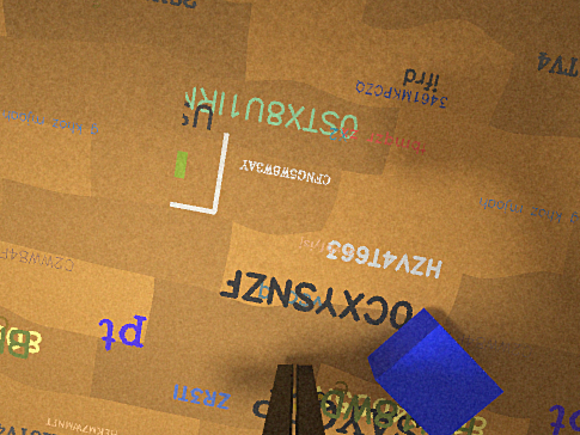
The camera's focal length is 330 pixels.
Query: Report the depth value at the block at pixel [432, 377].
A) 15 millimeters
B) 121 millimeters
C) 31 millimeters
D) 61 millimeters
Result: B) 121 millimeters
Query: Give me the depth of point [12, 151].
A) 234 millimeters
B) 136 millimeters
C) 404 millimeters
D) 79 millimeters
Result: B) 136 millimeters
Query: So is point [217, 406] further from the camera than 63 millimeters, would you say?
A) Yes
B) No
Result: A) Yes
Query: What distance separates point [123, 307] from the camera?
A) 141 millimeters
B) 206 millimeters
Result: A) 141 millimeters
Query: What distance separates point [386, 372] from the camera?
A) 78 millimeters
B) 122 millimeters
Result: B) 122 millimeters
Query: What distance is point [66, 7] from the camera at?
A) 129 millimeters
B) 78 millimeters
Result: A) 129 millimeters
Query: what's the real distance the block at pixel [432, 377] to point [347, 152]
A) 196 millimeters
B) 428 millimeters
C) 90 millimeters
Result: C) 90 millimeters
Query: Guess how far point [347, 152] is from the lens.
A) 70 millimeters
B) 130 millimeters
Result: B) 130 millimeters
